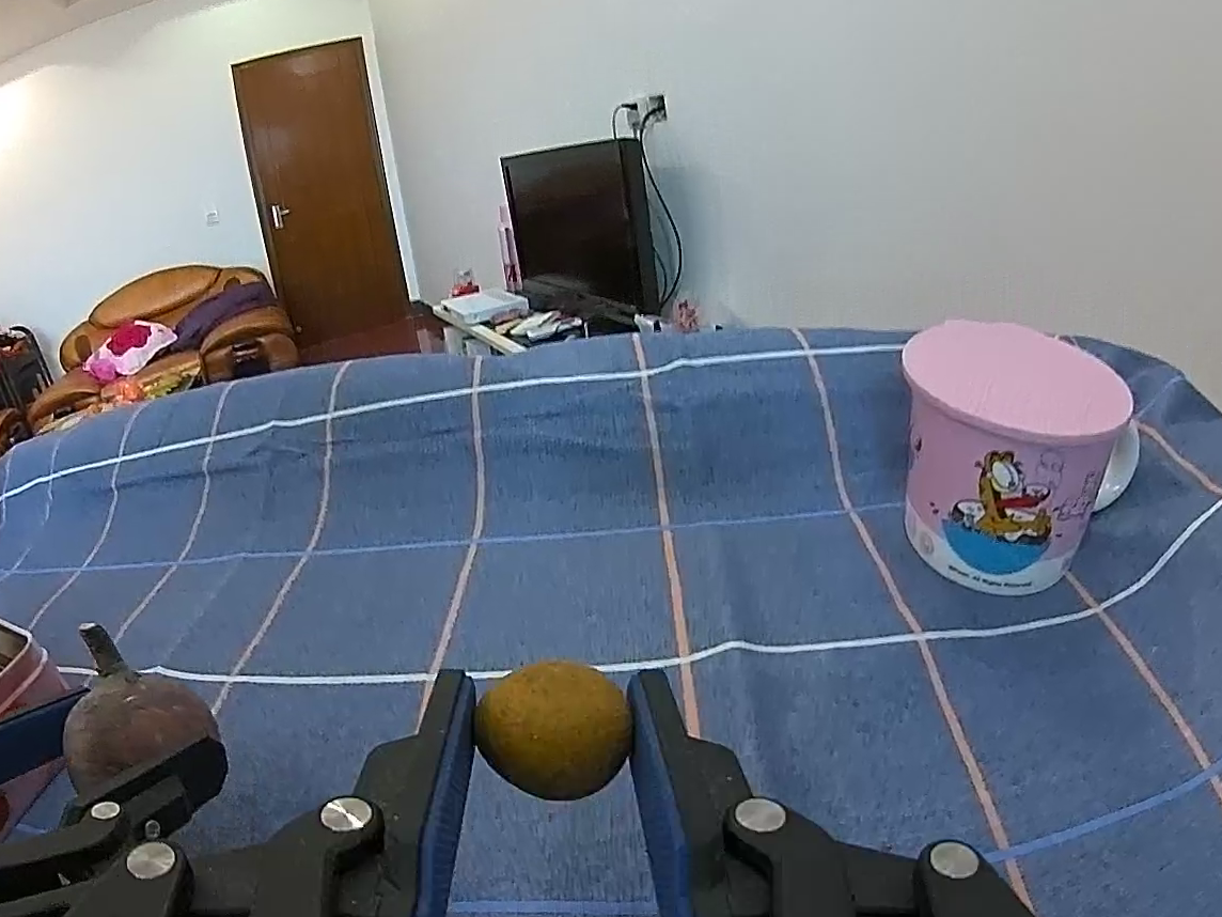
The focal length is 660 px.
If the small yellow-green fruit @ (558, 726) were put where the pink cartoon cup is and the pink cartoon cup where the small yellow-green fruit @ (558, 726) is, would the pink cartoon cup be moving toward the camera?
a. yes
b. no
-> a
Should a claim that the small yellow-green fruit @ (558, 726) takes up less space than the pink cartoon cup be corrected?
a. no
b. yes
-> a
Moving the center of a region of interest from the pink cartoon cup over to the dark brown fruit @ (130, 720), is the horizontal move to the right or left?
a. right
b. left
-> b
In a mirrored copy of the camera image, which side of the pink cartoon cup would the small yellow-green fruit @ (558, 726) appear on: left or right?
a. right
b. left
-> a
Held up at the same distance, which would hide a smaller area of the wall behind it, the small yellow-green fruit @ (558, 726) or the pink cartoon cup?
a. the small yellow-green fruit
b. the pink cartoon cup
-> a
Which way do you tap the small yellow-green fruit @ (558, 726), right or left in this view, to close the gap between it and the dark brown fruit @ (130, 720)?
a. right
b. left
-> b
